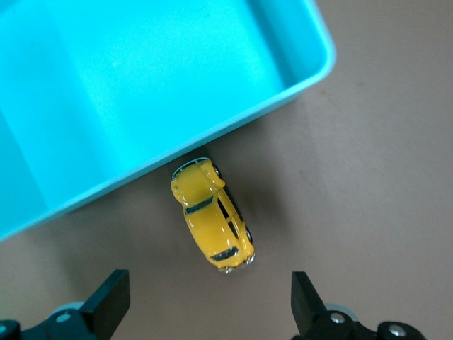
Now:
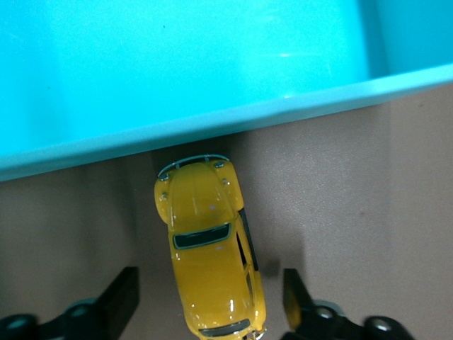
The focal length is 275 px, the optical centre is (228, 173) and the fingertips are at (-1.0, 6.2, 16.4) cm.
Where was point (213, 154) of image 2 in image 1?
[199, 157]
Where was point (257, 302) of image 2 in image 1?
[241, 238]
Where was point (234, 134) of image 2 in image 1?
[206, 143]
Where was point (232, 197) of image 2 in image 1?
[212, 180]
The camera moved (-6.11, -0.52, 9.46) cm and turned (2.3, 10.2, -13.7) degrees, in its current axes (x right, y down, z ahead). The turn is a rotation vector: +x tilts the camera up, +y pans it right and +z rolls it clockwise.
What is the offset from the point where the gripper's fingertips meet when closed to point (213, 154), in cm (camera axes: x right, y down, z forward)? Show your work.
In image 1: (199, 157)
Lens distortion: small
Without the rotation = (199, 157) rotated by (-2.3, -10.2, 13.7) degrees = (152, 155)
Disparity in x = 152 - 213 = -61 px
Pixels from centre = 152 - 228 = -76 px
Depth = (focal length * move right - pixels from centre * move ahead) / disparity = (275 * (-6.11) - (-76) * 9.46) / (-61) = (-1680.25 - (-718.96)) / (-61) = -961.29 / (-61) = 15.8 cm
Right of the camera = (x - centre x) * depth / focal length = (213 - 228) * 15.8 / 275 = -0.9 cm
Down from the camera = (y - centre y) * depth / focal length = (154 - 173) * 15.8 / 275 = -1.1 cm
Offset = (right, down, depth) - fingertips = (-0.9, -1.1, 15.8) - (-1.0, 6.2, 16.4) = (0.1, -7.3, -0.6) cm
Between the fingers? no
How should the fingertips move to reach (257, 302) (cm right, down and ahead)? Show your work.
In image 1: (241, 238)
Lens distortion: small
Without the rotation = (241, 238) rotated by (-2.3, -10.2, 13.7) degrees = (175, 246)
Disparity in x = 175 - 257 = -82 px
Pixels from centre = 175 - 228 = -53 px
Depth = (focal length * move right - pixels from centre * move ahead) / disparity = (275 * (-6.11) - (-53) * 9.46) / (-82) = (-1680.25 - (-501.38)) / (-82) = -1178.87 / (-82) = 14.4 cm
Right of the camera = (x - centre x) * depth / focal length = (257 - 228) * 14.4 / 275 = 1.5 cm
Down from the camera = (y - centre y) * depth / focal length = (302 - 173) * 14.4 / 275 = 6.8 cm
Offset = (right, down, depth) - fingertips = (1.5, 6.8, 14.4) - (-1.0, 6.2, 16.4) = (2.5, 0.6, -2.0) cm
Between the fingers? maybe
